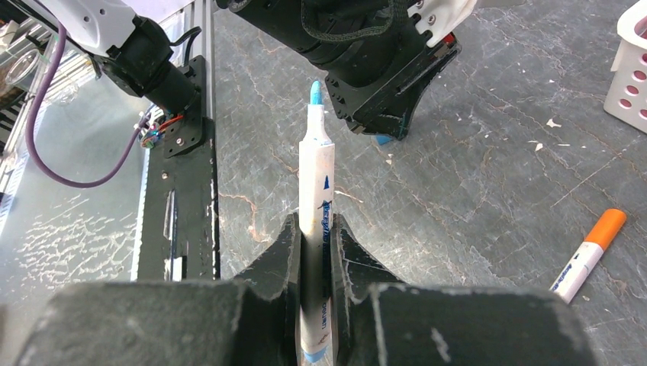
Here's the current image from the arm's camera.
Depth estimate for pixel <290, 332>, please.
Roughly 0.053 metres.
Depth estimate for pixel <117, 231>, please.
Roughly 0.453 metres.
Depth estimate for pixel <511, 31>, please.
Roughly 0.338 metres.
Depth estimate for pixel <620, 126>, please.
Roughly 0.258 metres.
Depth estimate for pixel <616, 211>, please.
Roughly 0.229 metres.
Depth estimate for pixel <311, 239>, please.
Roughly 0.113 metres.
